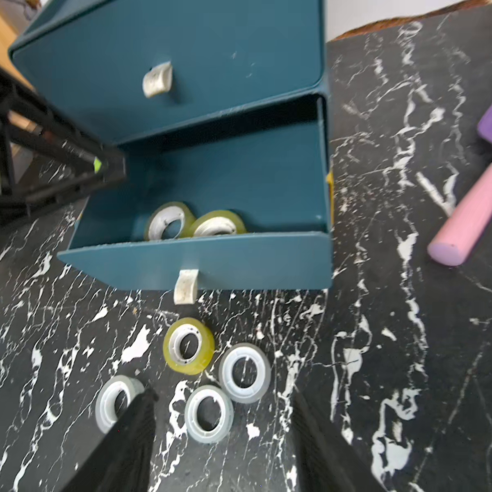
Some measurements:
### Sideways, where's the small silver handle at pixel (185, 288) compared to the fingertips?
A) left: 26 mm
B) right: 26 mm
A

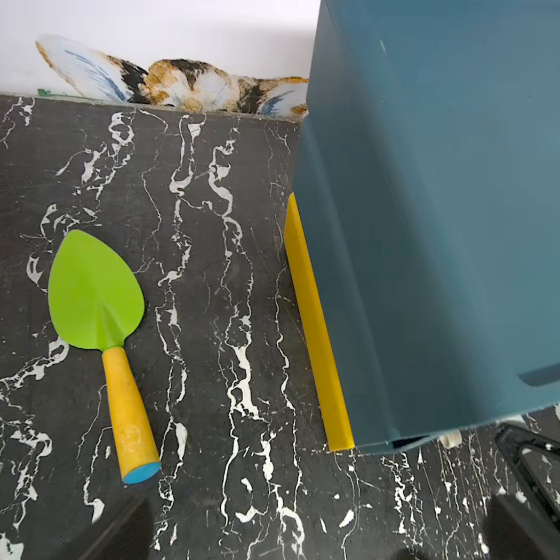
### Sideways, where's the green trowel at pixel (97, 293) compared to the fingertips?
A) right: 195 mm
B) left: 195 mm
B

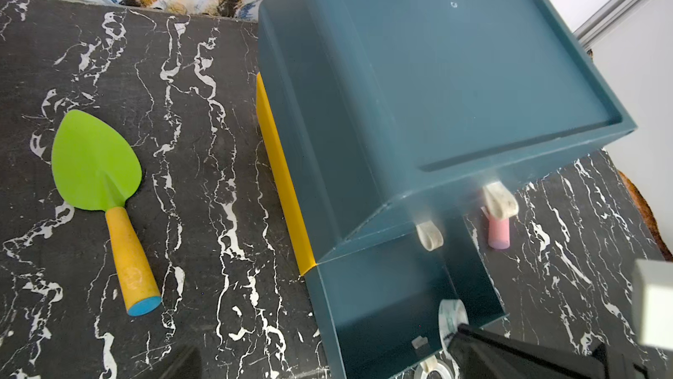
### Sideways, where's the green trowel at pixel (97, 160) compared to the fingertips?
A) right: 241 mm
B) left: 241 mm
B

